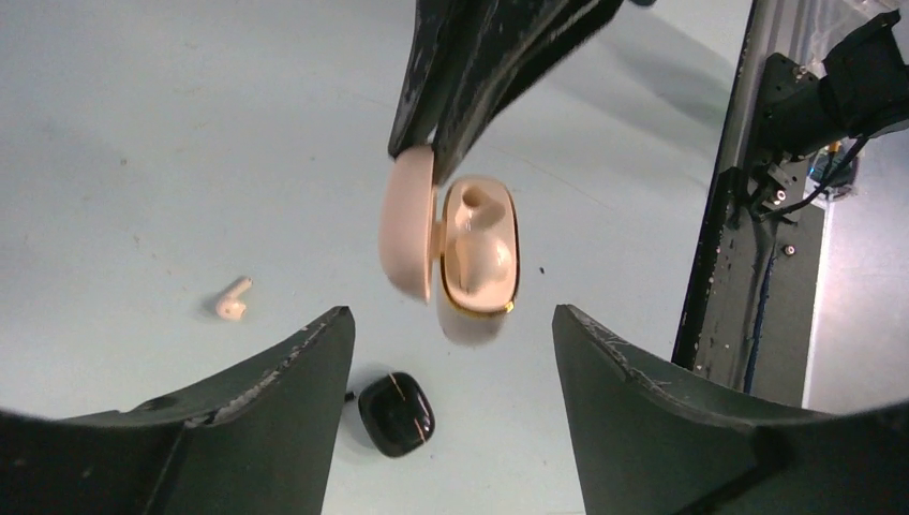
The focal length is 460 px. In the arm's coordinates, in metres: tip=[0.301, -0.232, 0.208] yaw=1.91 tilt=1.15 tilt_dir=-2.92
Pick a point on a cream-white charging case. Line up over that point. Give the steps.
Cream-white charging case: pixel (468, 238)
Going straight down, the gripper lands at: (452, 317)
Error right in the image ≈ 0.000 m
Error up in the image ≈ 0.020 m
Image right, in the arm's axes = (cos(yaw), sin(yaw)) = (cos(1.91), sin(1.91)) = (-0.333, 0.943)
Image up, in the arm's axes = (-sin(yaw), cos(yaw)) = (-0.943, -0.333)
Move = error right × image right + error up × image up = 0.000 × (-0.333, 0.943) + 0.020 × (-0.943, -0.333) = (-0.019, -0.007) m
Goal = tip + move = (0.301, -0.232) + (-0.019, -0.007) = (0.282, -0.239) m
Length of the move = √((-0.019)² + (-0.007)²) = 0.02025 m
Lined up before moving (within 0.02 m)? 0.02025 ≥ 0.02, so no
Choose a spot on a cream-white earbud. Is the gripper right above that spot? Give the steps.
Cream-white earbud: pixel (228, 308)
Going straight down, the gripper lands at: (452, 317)
Error right in the image ≈ -0.109 m
Error up in the image ≈ 0.028 m
Image right, in the arm's axes = (cos(yaw), sin(yaw)) = (cos(1.91), sin(1.91)) = (-0.333, 0.943)
Image up, in the arm's axes = (-sin(yaw), cos(yaw)) = (-0.943, -0.333)
Move = error right × image right + error up × image up = -0.109 × (-0.333, 0.943) + 0.028 × (-0.943, -0.333) = (0.010, -0.112) m
Goal = tip + move = (0.301, -0.232) + (0.010, -0.112) = (0.311, -0.344) m
Length of the move = √(0.010² + (-0.112)²) = 0.112 m
Lined up (within 0.02 m)? 0.112 ≥ 0.02, so no
